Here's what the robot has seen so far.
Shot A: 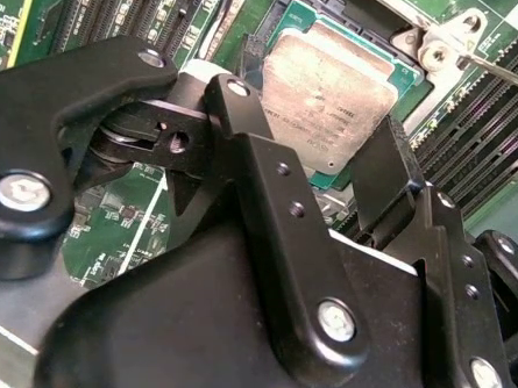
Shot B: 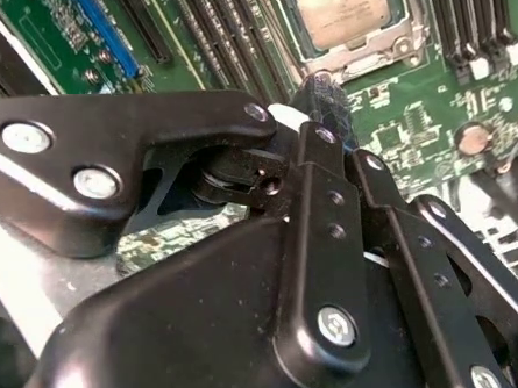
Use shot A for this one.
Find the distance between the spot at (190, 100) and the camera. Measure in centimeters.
roughly 11.6 centimetres
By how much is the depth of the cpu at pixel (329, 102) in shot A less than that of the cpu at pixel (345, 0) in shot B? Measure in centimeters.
8.3 centimetres
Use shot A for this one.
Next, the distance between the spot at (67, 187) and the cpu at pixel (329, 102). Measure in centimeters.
roughly 9.3 centimetres
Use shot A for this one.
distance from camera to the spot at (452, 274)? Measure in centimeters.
roughly 9.2 centimetres
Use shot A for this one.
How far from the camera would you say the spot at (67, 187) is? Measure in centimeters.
roughly 6.9 centimetres
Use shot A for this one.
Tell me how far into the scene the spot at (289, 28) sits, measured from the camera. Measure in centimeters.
roughly 13.3 centimetres
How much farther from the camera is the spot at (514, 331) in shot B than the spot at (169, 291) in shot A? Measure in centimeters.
3.6 centimetres
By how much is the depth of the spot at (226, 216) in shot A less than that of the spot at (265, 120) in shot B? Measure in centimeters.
2.3 centimetres
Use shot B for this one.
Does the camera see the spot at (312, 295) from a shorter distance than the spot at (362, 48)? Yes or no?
yes
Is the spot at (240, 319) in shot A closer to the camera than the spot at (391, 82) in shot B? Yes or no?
yes
